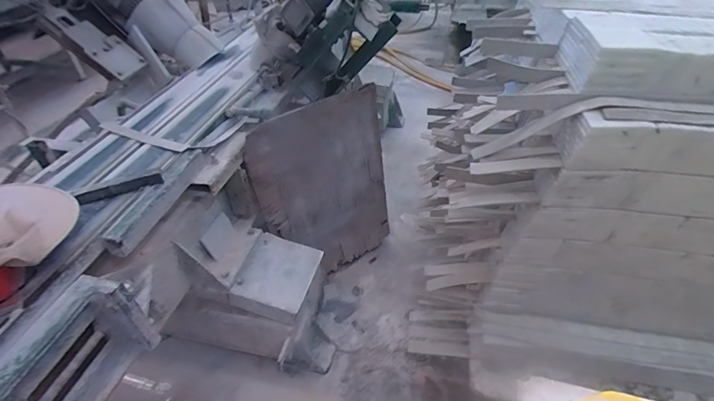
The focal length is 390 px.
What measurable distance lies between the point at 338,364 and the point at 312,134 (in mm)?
841

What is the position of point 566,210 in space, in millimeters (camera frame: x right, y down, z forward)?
(475, 24, 883)

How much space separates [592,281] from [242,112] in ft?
3.908

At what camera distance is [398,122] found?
8.655ft

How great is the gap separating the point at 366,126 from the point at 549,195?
0.804 metres

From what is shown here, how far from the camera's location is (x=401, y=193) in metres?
2.161

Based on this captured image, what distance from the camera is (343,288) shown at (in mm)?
1679

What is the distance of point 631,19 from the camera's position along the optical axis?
2.873 feet

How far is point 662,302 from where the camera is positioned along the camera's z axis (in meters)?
1.045

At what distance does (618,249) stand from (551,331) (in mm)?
297

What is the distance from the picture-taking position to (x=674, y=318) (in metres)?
1.075

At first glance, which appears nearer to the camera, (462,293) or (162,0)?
(462,293)

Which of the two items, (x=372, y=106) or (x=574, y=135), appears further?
(x=372, y=106)

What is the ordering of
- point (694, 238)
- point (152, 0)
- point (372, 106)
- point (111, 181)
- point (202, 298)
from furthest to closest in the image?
point (152, 0) → point (372, 106) → point (202, 298) → point (111, 181) → point (694, 238)

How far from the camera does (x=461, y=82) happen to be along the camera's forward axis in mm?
1444

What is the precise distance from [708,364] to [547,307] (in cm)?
42.3

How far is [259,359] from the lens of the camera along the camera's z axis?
1.378 metres

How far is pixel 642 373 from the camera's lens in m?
1.040

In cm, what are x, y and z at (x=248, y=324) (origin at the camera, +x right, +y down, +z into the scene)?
(-36.2, 41.1, 128.2)

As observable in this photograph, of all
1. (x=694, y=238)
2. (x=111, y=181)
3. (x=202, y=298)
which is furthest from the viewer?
(x=202, y=298)

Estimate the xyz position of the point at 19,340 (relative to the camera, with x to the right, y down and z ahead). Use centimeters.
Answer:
(-60.2, 24.9, 68.5)

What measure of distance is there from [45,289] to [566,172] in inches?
42.95

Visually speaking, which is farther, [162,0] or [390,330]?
[162,0]
